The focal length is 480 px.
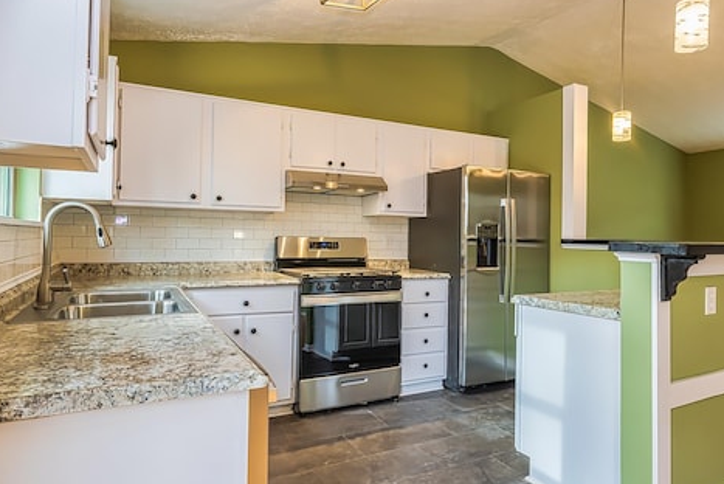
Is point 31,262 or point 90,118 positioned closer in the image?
point 90,118

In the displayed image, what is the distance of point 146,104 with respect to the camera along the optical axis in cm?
317

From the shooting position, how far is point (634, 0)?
354cm

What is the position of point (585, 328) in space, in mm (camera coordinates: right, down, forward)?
(995, 382, 2091)

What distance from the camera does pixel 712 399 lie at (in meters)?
1.95

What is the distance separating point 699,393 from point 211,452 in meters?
1.91

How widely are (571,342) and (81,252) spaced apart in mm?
3051

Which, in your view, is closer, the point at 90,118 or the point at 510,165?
the point at 90,118

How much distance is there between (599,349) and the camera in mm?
2033

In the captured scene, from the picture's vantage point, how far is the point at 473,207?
3781 mm

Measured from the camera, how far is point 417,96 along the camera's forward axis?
4458 millimetres

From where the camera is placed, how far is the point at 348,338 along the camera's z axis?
3.45 meters

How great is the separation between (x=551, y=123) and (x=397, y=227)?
163 cm

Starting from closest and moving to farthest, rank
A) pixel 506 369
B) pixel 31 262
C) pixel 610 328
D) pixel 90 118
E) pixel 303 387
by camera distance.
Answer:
pixel 90 118
pixel 610 328
pixel 31 262
pixel 303 387
pixel 506 369

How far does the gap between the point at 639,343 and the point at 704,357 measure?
369mm

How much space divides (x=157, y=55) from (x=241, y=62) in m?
0.58

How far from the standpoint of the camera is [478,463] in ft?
8.51

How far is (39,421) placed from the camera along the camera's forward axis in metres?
0.88

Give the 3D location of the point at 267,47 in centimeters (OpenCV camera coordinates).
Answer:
(-73, -153, 380)

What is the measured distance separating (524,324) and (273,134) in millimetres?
2230

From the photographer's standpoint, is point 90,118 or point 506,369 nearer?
point 90,118

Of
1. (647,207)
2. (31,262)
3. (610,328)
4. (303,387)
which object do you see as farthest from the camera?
(647,207)

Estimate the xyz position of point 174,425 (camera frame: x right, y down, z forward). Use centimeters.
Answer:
(-37, 36, 97)
